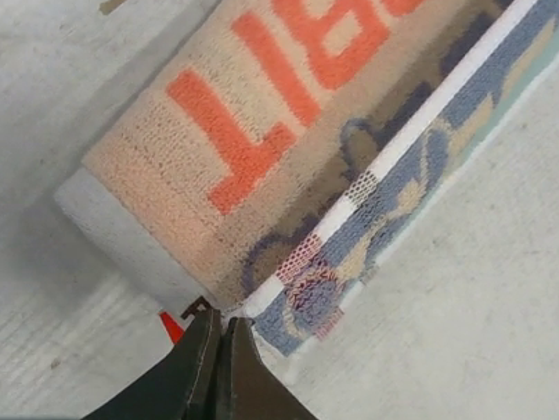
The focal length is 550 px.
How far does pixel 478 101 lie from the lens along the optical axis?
0.182 metres

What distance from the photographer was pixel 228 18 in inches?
7.11

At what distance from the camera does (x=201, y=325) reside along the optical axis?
0.130 metres

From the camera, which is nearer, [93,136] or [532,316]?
[93,136]

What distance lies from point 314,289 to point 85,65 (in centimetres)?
9.9

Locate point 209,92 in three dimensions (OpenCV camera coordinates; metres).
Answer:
(-0.022, -0.037, 0.176)

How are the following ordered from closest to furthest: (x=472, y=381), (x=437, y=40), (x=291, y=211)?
(x=291, y=211) < (x=437, y=40) < (x=472, y=381)

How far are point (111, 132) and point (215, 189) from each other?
0.121 feet

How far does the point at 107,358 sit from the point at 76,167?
0.070 meters

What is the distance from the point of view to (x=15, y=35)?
0.160 metres

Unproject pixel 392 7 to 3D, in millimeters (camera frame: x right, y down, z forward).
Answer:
(40, -72, 207)

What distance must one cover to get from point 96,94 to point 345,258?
0.094 meters

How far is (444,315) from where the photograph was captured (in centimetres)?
27.1

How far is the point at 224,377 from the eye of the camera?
0.317 ft

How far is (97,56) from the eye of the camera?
17.2 centimetres

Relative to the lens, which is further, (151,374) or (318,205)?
(318,205)

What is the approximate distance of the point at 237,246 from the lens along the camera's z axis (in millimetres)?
181

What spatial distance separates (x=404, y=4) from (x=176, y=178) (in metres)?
0.107

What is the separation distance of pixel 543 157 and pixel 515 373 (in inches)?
4.78

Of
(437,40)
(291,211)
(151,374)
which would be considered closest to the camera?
(151,374)

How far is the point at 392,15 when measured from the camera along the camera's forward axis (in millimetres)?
207

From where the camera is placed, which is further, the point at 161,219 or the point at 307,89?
the point at 307,89

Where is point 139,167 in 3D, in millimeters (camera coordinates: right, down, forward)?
(-44, -13, 169)
